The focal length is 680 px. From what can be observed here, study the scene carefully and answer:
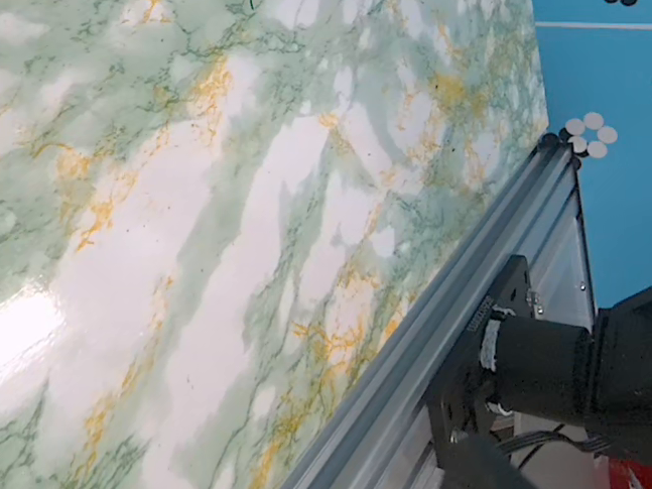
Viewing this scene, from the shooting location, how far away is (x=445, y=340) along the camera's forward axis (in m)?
0.53

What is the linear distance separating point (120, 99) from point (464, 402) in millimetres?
359

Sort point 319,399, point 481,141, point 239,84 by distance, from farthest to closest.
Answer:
point 481,141, point 319,399, point 239,84

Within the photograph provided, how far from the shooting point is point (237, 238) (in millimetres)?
314

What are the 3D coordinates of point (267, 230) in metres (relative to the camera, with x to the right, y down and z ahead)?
(-0.029, -0.007, 0.334)

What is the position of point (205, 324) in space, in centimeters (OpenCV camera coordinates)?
(-5.2, 3.1, 29.8)

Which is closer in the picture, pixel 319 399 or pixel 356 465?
pixel 319 399

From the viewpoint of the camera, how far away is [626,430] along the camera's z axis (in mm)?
490

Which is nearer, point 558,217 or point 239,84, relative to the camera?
point 239,84

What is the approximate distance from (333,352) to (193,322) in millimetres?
120

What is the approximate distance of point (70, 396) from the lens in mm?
234

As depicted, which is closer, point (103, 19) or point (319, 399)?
point (103, 19)

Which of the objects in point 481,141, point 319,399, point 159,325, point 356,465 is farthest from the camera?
point 481,141

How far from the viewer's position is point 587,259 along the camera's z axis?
85.9 centimetres

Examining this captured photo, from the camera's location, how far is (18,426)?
21.6 cm

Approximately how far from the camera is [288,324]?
356 millimetres

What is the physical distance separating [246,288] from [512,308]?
1.153 feet

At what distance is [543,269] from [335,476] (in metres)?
0.38

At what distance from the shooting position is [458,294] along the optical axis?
54.4 centimetres

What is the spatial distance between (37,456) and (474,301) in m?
0.40

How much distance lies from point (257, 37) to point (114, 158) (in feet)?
0.36

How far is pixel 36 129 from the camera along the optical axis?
0.21m

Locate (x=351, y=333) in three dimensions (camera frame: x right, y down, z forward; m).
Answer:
(0.009, 0.043, 0.412)
